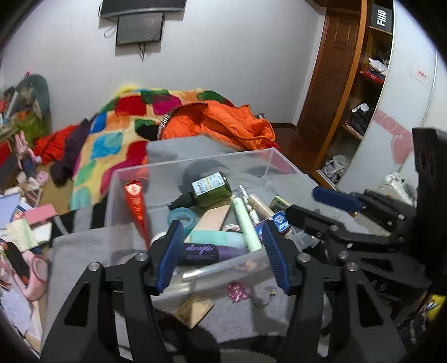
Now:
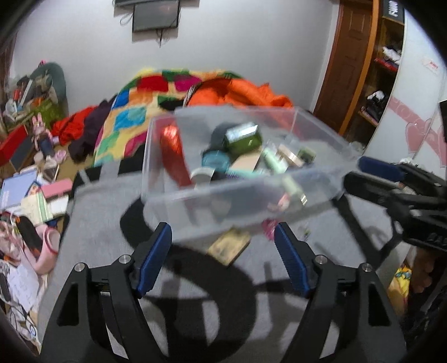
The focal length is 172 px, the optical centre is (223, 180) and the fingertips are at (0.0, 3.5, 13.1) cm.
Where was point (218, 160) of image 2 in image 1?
[185, 216]
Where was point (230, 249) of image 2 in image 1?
[194, 314]
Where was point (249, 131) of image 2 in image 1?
[217, 185]
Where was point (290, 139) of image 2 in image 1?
[266, 179]
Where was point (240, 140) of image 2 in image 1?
[208, 194]
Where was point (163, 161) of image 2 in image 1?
[130, 216]
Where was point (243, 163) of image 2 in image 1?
[211, 216]
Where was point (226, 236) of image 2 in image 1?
[190, 302]
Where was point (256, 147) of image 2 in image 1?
[226, 197]
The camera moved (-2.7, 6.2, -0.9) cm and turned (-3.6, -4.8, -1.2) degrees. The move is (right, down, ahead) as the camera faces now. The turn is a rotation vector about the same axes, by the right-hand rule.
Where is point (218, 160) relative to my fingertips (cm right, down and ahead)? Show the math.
In image 1: (185, 216)
Lens distortion: small
With the camera's turn undone = (185, 216) rotated by (3.6, 4.8, 1.2) degrees = (200, 204)
Disparity in y = 204 - 160 = 44 px
Pixels from centre = 204 - 180 = 24 px
Depth = (focal length × move down - pixels from centre × move ahead) / disparity = (172 × 6.2 - 24 × (-0.9)) / 44 = (1066.4 - (-21.6)) / 44 = 1088 / 44 = 24.7 cm
Right of the camera = (x - centre x) × depth / focal length = (218 - 223) × 24.7 / 172 = -0.7 cm
Down from the camera = (y - centre y) × depth / focal length = (160 - 180) × 24.7 / 172 = -2.9 cm
From the fingertips = (right, down, depth) - fingertips = (-0.7, -2.9, 24.7) - (0.0, 3.5, 13.1) = (-0.7, -6.4, 11.6) cm
Between the fingers? no
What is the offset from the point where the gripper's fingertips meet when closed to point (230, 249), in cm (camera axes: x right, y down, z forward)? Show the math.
In image 1: (194, 314)
Lens distortion: too large to triangulate
Estimated depth ≈ 15.0 cm
Right of the camera ≈ 0.6 cm
Down from the camera ≈ 6.4 cm
From the fingertips = (right, down, depth) - fingertips = (0.6, 6.4, 15.0) - (0.0, 3.5, 13.1) = (0.6, 2.9, 1.9) cm
Between the fingers? no
